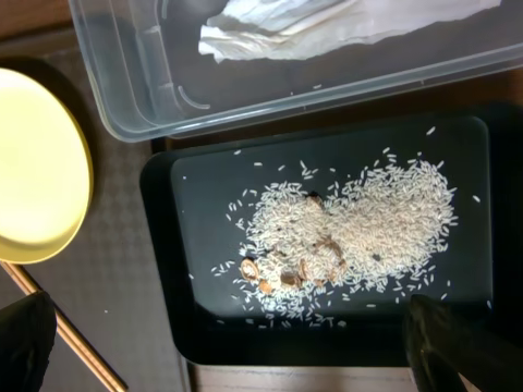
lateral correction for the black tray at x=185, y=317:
left
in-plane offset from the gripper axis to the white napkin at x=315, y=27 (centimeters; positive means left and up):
-6.2, 7.5
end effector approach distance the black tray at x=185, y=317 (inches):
7.1
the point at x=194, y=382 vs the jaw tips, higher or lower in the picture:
lower
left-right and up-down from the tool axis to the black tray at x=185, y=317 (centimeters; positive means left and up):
3.7, -16.9
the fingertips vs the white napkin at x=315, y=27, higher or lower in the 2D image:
lower
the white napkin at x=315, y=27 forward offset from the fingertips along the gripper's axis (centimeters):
19.9
